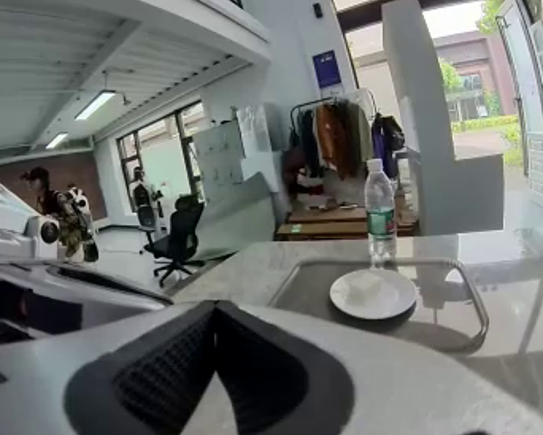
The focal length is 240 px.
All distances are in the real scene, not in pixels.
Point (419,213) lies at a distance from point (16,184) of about seven hundred three centimetres.
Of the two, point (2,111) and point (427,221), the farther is point (2,111).
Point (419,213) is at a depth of one hundred ninety-three centimetres.
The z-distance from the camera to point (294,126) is three hundred two centimetres.
